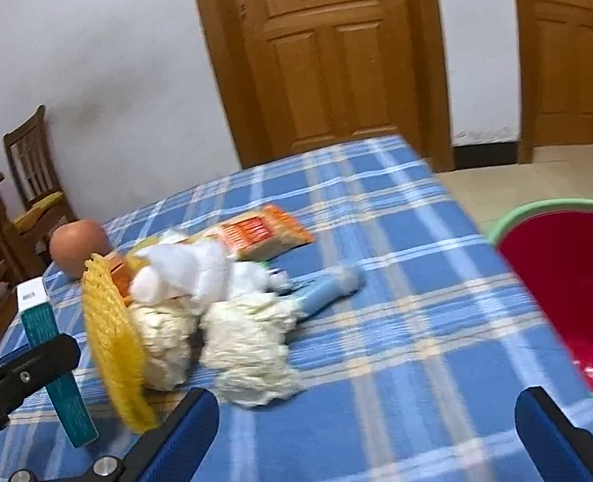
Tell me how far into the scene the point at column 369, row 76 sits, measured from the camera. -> around 1.60 m
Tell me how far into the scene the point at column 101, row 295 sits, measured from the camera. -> around 0.17 m
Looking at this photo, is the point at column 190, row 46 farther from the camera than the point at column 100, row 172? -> no
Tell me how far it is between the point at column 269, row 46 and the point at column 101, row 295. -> around 1.70 m
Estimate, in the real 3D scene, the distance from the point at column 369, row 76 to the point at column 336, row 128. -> around 0.32 m
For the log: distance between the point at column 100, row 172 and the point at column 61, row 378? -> around 1.83 m
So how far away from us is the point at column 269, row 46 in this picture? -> around 1.56 m
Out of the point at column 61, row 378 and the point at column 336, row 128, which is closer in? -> the point at column 61, row 378
